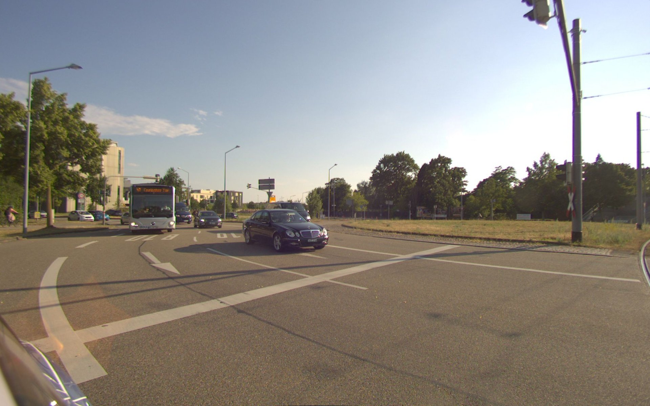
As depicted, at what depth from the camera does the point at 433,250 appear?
38.0 feet

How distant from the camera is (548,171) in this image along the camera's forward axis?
209 ft

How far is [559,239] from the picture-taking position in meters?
13.0

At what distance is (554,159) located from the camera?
64.4m

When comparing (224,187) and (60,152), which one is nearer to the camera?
(60,152)

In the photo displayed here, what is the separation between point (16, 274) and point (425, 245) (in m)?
12.1

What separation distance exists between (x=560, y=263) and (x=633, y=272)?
154 cm

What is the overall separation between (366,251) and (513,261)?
4.26 m

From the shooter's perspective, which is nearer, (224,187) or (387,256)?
(387,256)

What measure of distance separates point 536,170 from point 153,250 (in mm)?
71665

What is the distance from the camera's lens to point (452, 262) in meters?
9.13

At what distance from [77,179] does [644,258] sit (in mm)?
32939

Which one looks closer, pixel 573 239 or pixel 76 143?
pixel 573 239

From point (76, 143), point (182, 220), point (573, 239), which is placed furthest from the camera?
point (182, 220)

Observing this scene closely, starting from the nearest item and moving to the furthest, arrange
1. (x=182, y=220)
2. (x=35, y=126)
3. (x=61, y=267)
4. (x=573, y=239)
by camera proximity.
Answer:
1. (x=61, y=267)
2. (x=573, y=239)
3. (x=35, y=126)
4. (x=182, y=220)

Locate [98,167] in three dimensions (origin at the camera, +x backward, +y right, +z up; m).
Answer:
(-27.72, -18.18, 2.71)

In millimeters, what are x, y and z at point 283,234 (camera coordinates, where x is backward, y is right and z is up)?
(-11587, -1236, -1090)

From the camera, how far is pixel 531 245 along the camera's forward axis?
12410 millimetres

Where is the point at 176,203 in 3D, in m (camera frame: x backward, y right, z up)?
(-21.67, -9.22, -0.10)

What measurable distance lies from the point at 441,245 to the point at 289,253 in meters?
6.10

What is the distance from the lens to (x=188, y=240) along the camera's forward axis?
15716mm

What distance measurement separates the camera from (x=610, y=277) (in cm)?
703

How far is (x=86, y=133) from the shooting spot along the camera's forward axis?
25.0 metres
